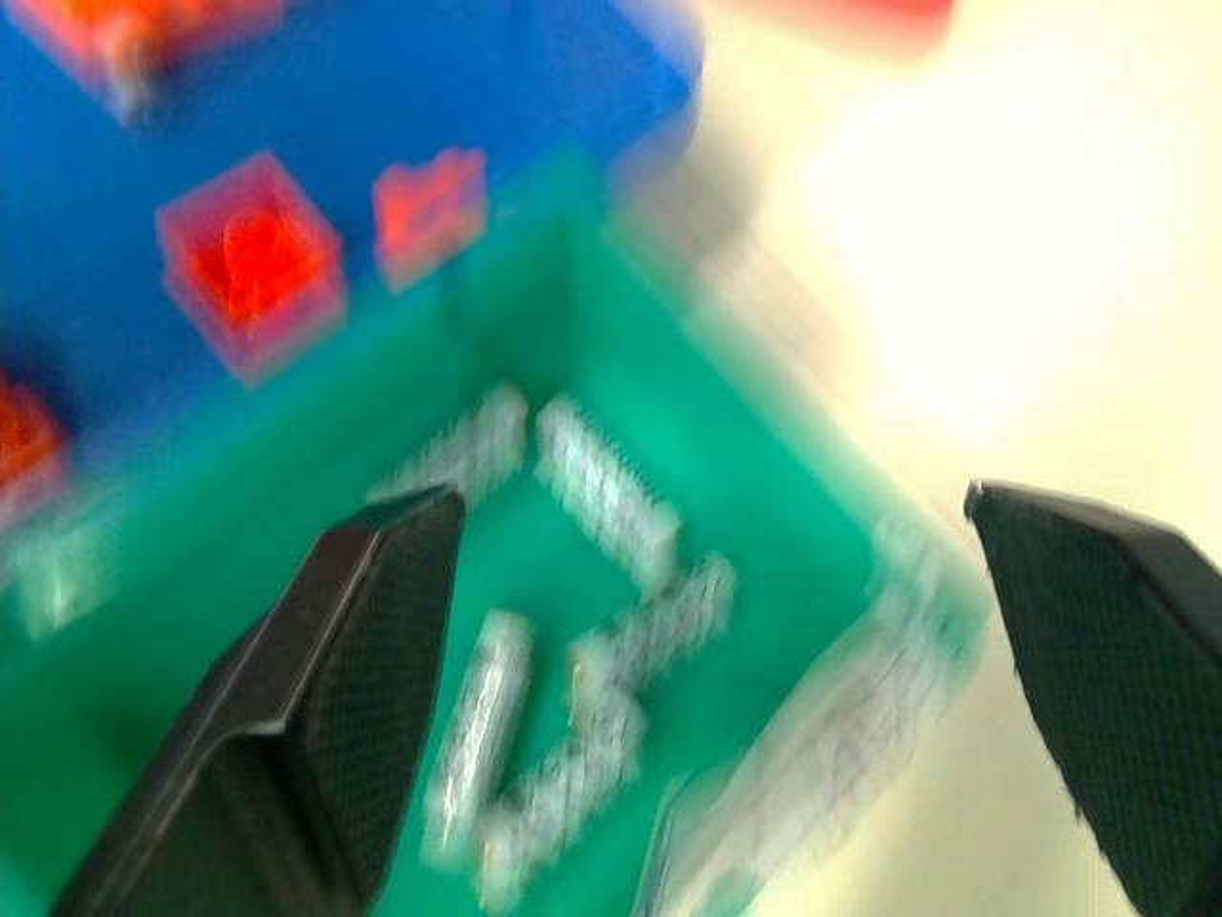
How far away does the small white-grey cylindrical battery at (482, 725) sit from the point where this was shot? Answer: approx. 17.9 cm
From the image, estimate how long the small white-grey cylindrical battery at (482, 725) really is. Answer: approx. 6.0 cm
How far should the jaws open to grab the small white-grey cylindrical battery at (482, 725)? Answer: approx. 1.5 cm
